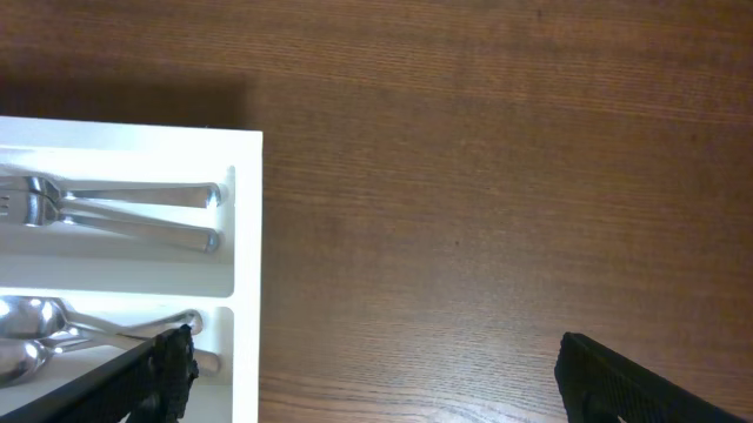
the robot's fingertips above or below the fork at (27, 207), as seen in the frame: below
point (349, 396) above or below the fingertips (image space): below
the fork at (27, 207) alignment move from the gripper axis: 10.7 in to the left, then 2.0 in down
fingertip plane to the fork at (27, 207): 7.7 in
